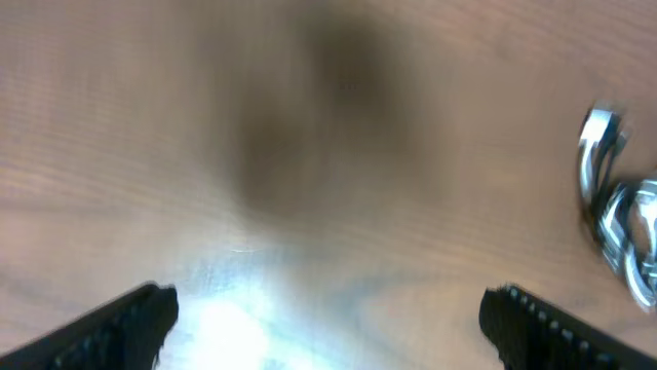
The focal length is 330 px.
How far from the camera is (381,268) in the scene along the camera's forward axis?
248mm

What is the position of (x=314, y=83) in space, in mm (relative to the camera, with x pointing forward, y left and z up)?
(252, 12, 77)

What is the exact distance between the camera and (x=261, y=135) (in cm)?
24.4

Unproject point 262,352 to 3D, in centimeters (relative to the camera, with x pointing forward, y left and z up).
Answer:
(23.4, 4.8, -11.7)

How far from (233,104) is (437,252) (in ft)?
0.619

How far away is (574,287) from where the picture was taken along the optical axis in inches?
10.52

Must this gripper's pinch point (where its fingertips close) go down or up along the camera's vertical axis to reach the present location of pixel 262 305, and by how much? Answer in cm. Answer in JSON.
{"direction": "down", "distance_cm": 5.1}

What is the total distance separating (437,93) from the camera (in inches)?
10.38

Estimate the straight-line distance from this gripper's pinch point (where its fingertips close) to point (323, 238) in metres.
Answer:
0.150

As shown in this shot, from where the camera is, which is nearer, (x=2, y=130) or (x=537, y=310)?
(x=537, y=310)

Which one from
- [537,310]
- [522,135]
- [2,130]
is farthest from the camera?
[522,135]

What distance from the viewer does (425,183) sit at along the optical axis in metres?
0.257

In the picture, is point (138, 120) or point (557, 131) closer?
point (138, 120)

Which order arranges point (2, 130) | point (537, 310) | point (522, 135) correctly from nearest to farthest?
point (537, 310), point (2, 130), point (522, 135)

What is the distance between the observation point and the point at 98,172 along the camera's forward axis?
0.747 feet

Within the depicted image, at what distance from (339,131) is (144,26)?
0.160 meters

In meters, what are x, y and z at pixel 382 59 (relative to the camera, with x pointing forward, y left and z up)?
(0.260, -0.040, 0.099)

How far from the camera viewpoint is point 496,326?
0.096 metres

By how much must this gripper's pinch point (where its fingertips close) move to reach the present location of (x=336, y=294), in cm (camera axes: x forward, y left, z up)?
(14.8, -0.5, -4.6)

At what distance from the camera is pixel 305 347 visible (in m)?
0.238

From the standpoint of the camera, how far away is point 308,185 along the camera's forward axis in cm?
24.6

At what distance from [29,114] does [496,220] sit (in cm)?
34.6

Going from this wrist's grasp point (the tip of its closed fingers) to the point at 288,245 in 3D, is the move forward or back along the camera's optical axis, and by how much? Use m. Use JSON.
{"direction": "forward", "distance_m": 0.146}

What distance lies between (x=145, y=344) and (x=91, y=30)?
0.243m

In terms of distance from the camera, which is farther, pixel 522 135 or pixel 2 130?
pixel 522 135

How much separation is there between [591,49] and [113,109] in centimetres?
38.7

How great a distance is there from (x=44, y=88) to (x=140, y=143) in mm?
73
